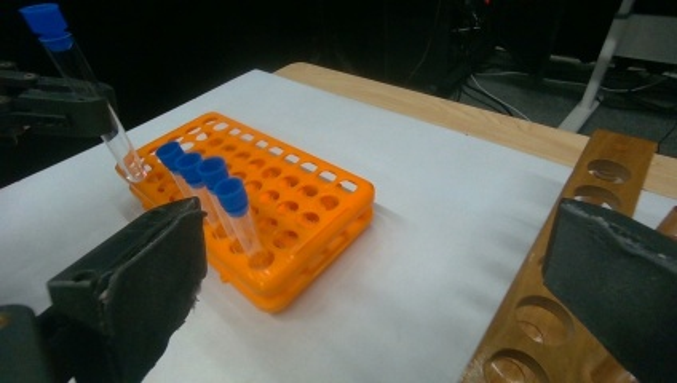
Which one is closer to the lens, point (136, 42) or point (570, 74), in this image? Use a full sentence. Of point (136, 42) and point (570, 74), nearest the camera position is point (136, 42).
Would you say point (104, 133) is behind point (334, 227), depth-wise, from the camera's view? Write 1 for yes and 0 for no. 0
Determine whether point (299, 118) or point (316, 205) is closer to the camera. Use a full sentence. Comparing point (299, 118) with point (316, 205), the nearer to the camera is point (316, 205).
